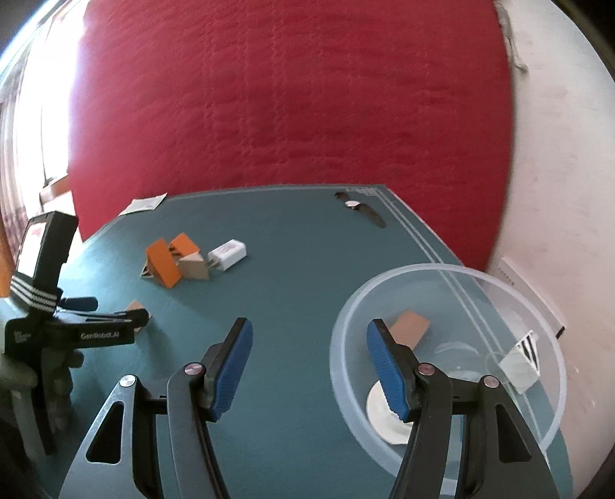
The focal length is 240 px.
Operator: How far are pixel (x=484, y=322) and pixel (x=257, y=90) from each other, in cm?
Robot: 67.7
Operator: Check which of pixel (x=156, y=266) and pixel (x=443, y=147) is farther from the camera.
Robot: pixel (x=443, y=147)
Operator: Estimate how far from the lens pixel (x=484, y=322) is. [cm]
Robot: 19.8
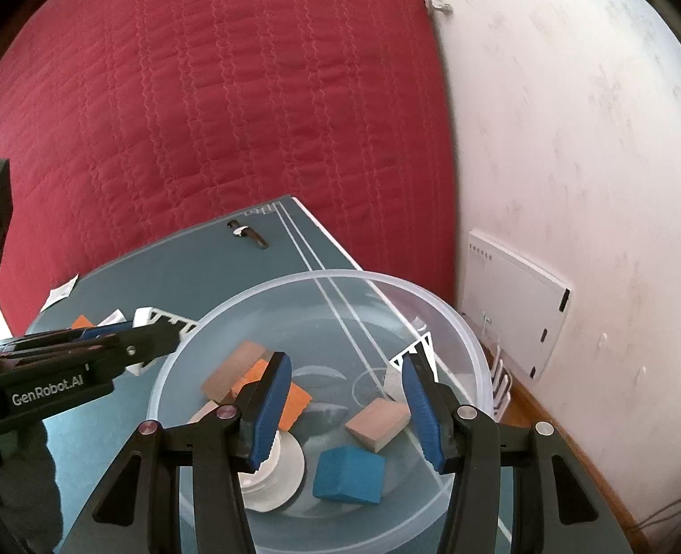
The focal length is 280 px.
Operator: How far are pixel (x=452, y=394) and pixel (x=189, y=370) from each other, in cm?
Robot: 19.2
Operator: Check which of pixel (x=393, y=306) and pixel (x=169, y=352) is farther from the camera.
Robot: pixel (x=393, y=306)
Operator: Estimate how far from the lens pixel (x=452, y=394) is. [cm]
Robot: 8.2
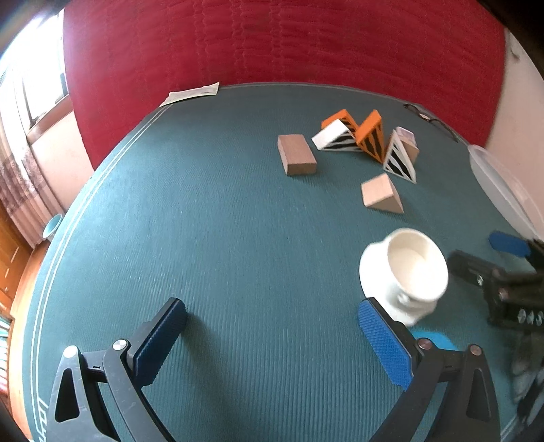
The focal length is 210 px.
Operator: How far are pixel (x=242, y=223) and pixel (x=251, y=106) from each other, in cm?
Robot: 27.5
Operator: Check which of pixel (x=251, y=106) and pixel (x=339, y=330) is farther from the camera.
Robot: pixel (x=251, y=106)
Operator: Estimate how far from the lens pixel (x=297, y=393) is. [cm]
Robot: 8.5
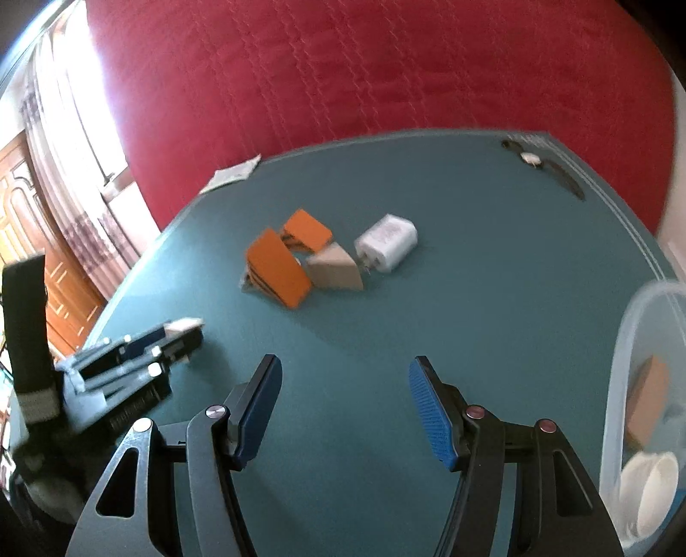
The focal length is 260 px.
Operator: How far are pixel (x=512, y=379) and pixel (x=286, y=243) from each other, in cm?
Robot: 21.8
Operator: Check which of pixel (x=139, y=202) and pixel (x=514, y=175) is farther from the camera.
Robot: pixel (x=139, y=202)
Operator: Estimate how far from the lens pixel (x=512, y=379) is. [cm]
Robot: 12.1
